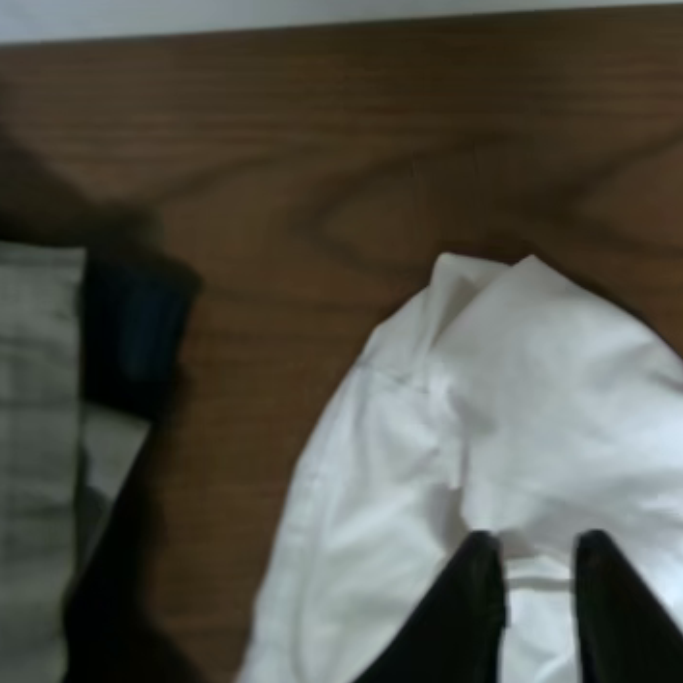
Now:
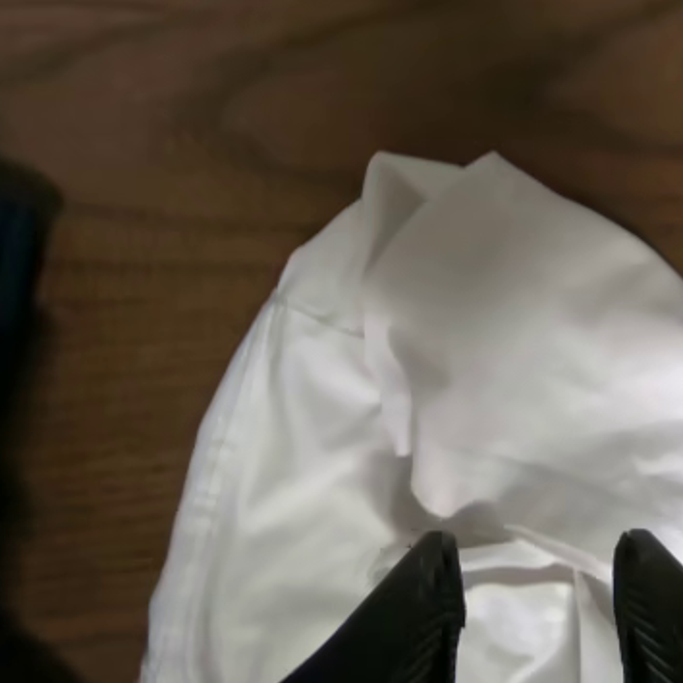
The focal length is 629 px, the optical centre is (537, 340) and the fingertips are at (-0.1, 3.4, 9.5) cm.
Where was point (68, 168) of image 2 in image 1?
[209, 262]
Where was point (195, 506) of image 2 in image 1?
[292, 525]
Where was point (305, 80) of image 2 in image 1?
[389, 197]
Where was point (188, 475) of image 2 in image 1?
[286, 500]
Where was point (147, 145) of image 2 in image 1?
[267, 245]
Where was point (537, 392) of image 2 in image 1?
[560, 441]
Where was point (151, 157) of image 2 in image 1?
[270, 254]
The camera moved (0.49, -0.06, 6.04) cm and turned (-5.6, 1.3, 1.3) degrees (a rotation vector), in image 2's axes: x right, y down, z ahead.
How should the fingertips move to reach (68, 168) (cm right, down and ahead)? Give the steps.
Match in image 1: (209, 262)
Lens distortion: small
Corrected for the turn = (209, 262) rotated by (5.6, -1.3, -1.3) degrees = (182, 205)
Shift in x = 182 - 68 = 114 px
Pixels from centre = 182 - 537 = -355 px
Depth = (focal length × move right - pixels from centre × move ahead) / shift = (629 × 0.49 - (-355) × 6.04) / 114 = (308.21 - (-2144.2)) / 114 = 2452.41 / 114 = 21.5 cm
Right of the camera ≈ -16.3 cm
Down from the camera ≈ -6.0 cm
Offset = (right, down, depth) - fingertips = (-16.3, -6.0, 21.5) - (-0.1, 3.4, 9.5) = (-16.2, -9.4, 12.0) cm
Between the fingers? no
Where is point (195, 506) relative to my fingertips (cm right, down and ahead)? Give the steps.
Match in image 1: (292, 525)
Lens distortion: small
Corrected for the turn = (292, 525) rotated by (5.6, -1.3, -1.3) degrees = (285, 467)
Shift in x = 285 - 195 = 90 px
Pixels from centre = 285 - 537 = -252 px
Depth = (focal length × move right - pixels from centre × move ahead) / shift = (629 × 0.49 - (-252) × 6.04) / 90 = (308.21 - (-1522.08)) / 90 = 1830.29 / 90 = 20.3 cm
Right of the camera = (x - centre x) × depth / focal length = (195 - 537) × 20.3 / 629 = -11.0 cm
Down from the camera = (y - centre y) × depth / focal length = (506 - 340) × 20.3 / 629 = 5.4 cm
Offset = (right, down, depth) - fingertips = (-11.0, 5.4, 20.3) - (-0.1, 3.4, 9.5) = (-10.9, 2.0, 10.8) cm
Between the fingers? no
